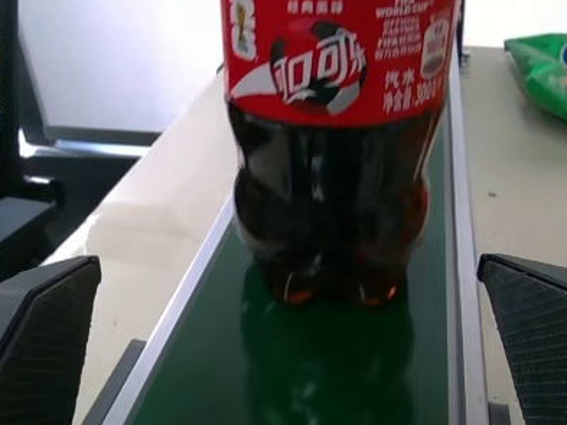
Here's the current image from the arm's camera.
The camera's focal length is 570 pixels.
**Check whether the distance from the camera to point (201, 128) exceeds 30 cm. Write 1 for yes and 0 for no.**
1

**Tell me the depth offset from point (479, 398) to point (186, 213). Tell me briefly.**
About 21.6 cm further away.

**Depth estimate for point (107, 222), please. Tell me briefly.**
I'd estimate 36.6 cm.

